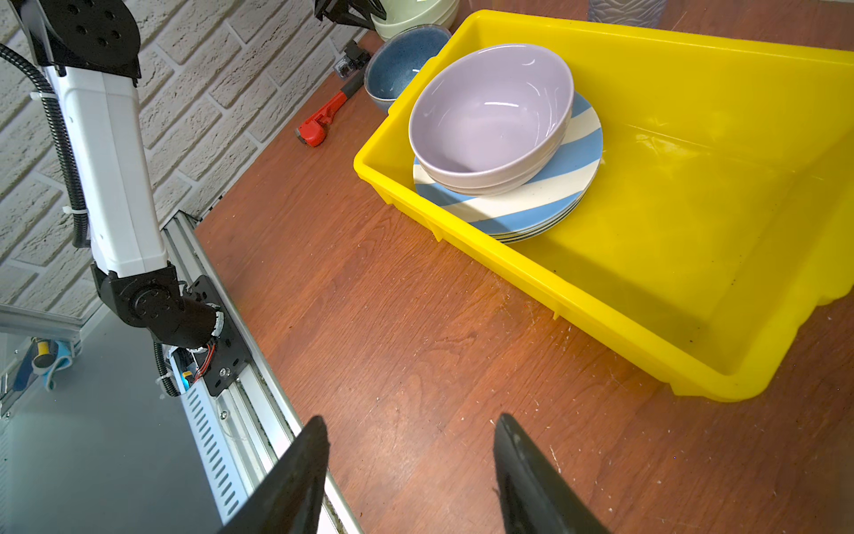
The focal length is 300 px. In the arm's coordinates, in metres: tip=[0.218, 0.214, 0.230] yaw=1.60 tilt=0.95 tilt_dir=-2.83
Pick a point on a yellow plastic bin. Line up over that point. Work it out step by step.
Yellow plastic bin: pixel (692, 277)
Where the gripper would land: (494, 414)
Error right in the image ≈ 0.187 m
Error up in the image ≈ 0.104 m
Image right, in the arm's axes = (cos(yaw), sin(yaw)) = (cos(1.60), sin(1.60)) = (-0.029, 1.000)
Image up, in the arm's axes = (-sin(yaw), cos(yaw)) = (-1.000, -0.029)
Move = error right * image right + error up * image up = 0.187 * (-0.029, 1.000) + 0.104 * (-1.000, -0.029) = (-0.109, 0.184) m
Goal = tip + move = (0.218, 0.214) + (-0.109, 0.184) = (0.109, 0.398) m
Distance to move = sqrt((-0.109)^2 + 0.184^2) = 0.214 m
Lined up before moving (within 0.02 m)? 0.214 >= 0.02, so no
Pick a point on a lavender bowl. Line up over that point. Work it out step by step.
Lavender bowl: pixel (490, 110)
Where the gripper would land: (494, 414)
Error right in the image ≈ 0.041 m
Error up in the image ≈ 0.292 m
Image right, in the arm's axes = (cos(yaw), sin(yaw)) = (cos(1.60), sin(1.60)) = (-0.029, 1.000)
Image up, in the arm's axes = (-sin(yaw), cos(yaw)) = (-1.000, -0.029)
Move = error right * image right + error up * image up = 0.041 * (-0.029, 1.000) + 0.292 * (-1.000, -0.029) = (-0.293, 0.033) m
Goal = tip + move = (0.218, 0.214) + (-0.293, 0.033) = (-0.075, 0.247) m
Distance to move = sqrt((-0.293)^2 + 0.033^2) = 0.295 m
Lined up before moving (within 0.02 m)? 0.295 >= 0.02, so no
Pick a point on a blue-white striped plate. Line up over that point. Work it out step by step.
Blue-white striped plate: pixel (554, 194)
Where the gripper would land: (494, 414)
Error right in the image ≈ 0.087 m
Error up in the image ≈ 0.184 m
Image right, in the arm's axes = (cos(yaw), sin(yaw)) = (cos(1.60), sin(1.60)) = (-0.029, 1.000)
Image up, in the arm's axes = (-sin(yaw), cos(yaw)) = (-1.000, -0.029)
Move = error right * image right + error up * image up = 0.087 * (-0.029, 1.000) + 0.184 * (-1.000, -0.029) = (-0.187, 0.082) m
Goal = tip + move = (0.218, 0.214) + (-0.187, 0.082) = (0.031, 0.296) m
Distance to move = sqrt((-0.187)^2 + 0.082^2) = 0.204 m
Lined up before moving (within 0.02 m)? 0.204 >= 0.02, so no
